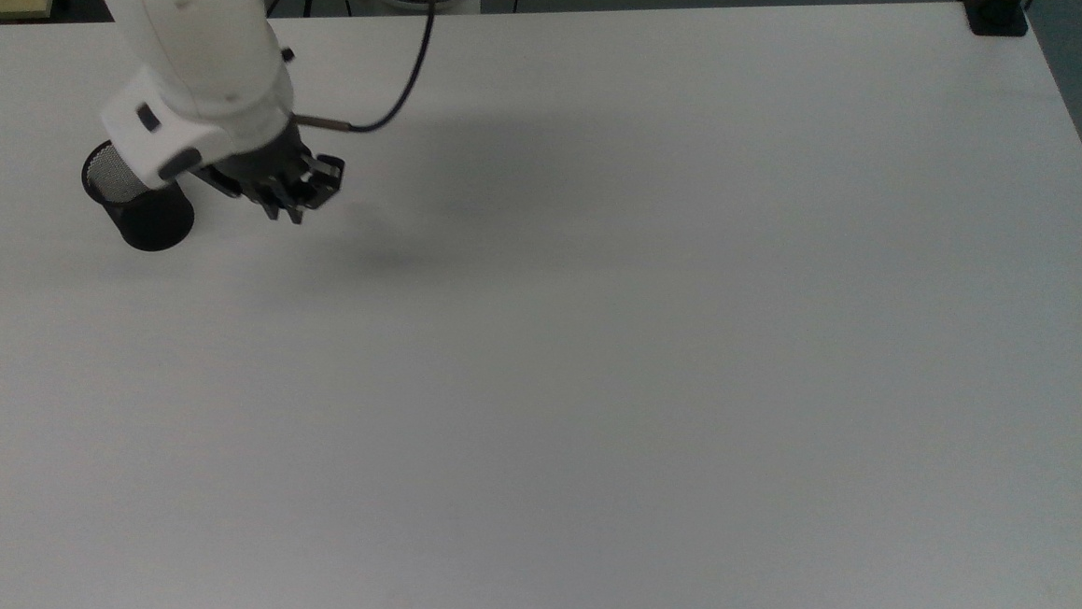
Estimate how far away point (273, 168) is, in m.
0.637
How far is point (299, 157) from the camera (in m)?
0.658
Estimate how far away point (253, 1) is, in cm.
48.9
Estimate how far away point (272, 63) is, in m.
0.546
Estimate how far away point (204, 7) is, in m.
0.457
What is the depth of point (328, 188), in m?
0.690
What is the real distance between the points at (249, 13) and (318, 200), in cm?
24.3
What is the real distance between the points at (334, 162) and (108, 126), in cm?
18.0
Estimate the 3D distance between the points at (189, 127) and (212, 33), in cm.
10.1
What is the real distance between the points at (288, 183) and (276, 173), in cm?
5.4
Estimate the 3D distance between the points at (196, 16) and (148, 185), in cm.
15.1
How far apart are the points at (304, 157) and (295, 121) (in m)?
0.042
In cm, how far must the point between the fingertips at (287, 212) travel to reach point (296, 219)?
2.1
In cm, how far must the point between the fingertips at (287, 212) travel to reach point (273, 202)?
2.4
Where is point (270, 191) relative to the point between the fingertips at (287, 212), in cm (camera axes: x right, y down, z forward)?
-0.7, -1.4, -3.2
